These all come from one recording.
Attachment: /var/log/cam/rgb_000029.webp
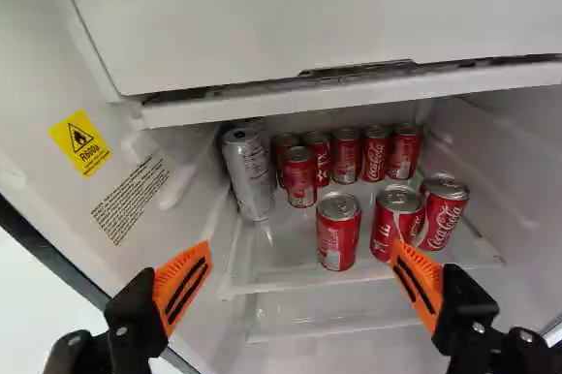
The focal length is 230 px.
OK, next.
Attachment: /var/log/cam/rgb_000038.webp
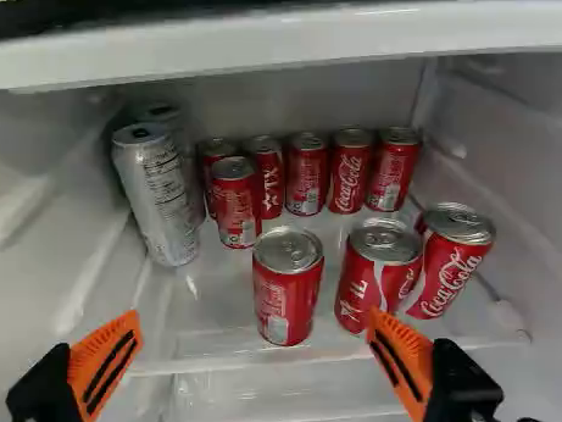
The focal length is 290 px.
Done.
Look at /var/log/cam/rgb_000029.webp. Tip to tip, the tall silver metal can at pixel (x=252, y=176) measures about 15.9 centimeters.
